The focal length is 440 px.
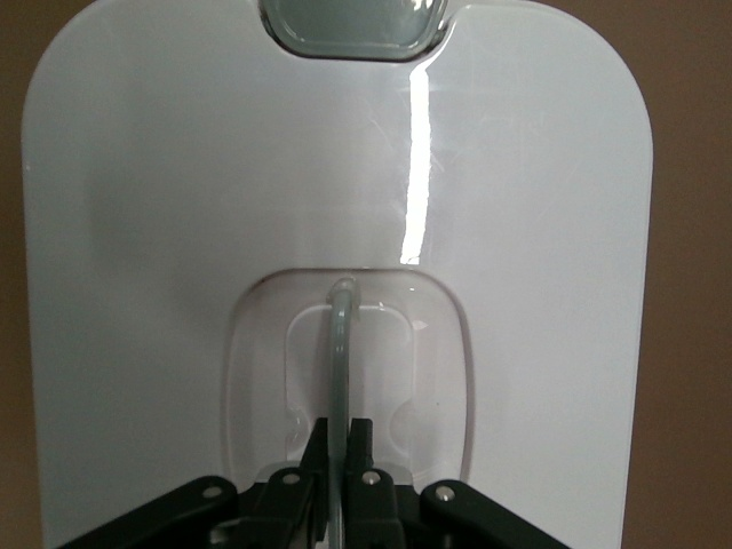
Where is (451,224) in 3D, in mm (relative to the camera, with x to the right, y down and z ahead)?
(35, -23, 191)

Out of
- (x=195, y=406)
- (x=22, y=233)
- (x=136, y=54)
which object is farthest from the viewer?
(x=22, y=233)

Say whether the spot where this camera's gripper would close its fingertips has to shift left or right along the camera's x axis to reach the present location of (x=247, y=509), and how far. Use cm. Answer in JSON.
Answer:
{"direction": "left", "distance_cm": 2.0}

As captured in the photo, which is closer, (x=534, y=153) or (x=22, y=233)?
(x=534, y=153)

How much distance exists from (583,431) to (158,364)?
195mm

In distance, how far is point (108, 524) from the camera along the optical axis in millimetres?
96

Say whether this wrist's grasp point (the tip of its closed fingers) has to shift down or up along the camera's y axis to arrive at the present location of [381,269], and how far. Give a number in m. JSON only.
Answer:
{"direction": "up", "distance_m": 0.067}

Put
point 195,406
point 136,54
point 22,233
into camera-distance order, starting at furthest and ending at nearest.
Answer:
point 22,233
point 195,406
point 136,54

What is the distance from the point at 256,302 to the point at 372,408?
0.071 meters

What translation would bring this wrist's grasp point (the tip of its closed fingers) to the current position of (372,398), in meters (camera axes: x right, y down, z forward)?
(0.012, -0.008, 0.037)

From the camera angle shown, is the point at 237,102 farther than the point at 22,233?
No

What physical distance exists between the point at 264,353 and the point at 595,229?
0.510ft

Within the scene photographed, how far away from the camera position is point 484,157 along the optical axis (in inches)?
7.37

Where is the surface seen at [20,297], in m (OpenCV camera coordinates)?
(-0.211, 0.011, 0.265)

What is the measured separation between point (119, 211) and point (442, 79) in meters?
0.146

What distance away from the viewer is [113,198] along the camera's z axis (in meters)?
0.184

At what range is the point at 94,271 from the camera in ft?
0.616

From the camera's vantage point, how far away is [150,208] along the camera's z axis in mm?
186

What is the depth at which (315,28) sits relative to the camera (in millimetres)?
176

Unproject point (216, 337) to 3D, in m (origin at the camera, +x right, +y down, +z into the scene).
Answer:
(-0.067, 0.026, 0.195)

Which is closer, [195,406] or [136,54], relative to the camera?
[136,54]

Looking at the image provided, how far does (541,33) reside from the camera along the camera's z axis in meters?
0.182

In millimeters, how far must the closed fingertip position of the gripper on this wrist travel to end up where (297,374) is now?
45

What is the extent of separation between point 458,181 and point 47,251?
17.6 cm

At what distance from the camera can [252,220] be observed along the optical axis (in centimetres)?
18.8

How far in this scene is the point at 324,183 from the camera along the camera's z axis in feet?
0.614

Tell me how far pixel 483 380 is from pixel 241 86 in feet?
0.536
